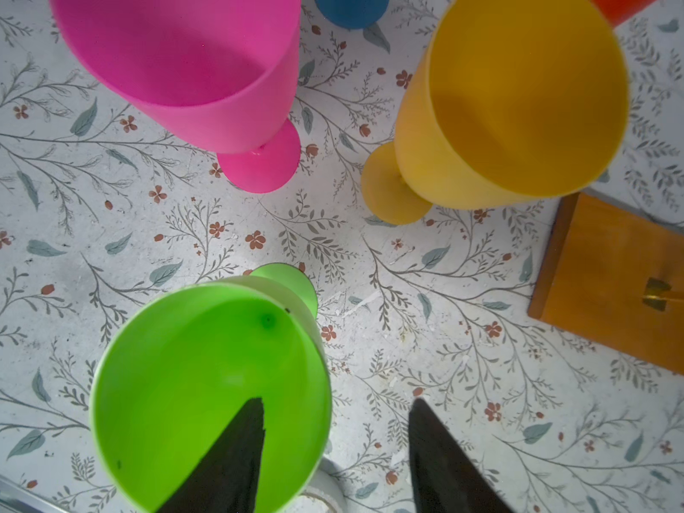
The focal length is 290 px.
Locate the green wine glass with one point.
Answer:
(207, 377)

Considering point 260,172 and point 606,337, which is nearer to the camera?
point 260,172

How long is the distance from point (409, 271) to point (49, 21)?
379 millimetres

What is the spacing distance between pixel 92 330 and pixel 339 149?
26.5 cm

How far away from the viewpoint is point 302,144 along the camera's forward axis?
264 mm

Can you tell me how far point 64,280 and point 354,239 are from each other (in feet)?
0.839

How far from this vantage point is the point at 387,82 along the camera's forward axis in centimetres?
27.2

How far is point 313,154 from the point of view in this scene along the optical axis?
26.6 centimetres

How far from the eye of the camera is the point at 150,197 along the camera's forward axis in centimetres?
25.1

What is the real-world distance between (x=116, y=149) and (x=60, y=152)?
0.153 feet

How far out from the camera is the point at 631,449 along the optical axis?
30.7cm

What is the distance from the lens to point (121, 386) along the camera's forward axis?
0.109 meters

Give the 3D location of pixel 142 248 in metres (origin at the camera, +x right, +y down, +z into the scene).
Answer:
(-0.177, -0.007, 0.251)

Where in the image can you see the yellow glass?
(519, 97)

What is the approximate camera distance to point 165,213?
253mm

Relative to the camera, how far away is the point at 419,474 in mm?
86

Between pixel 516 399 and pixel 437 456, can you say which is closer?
pixel 437 456

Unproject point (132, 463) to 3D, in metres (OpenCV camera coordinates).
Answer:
(-0.078, 0.072, 0.107)

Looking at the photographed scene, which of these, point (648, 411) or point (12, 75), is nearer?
point (12, 75)
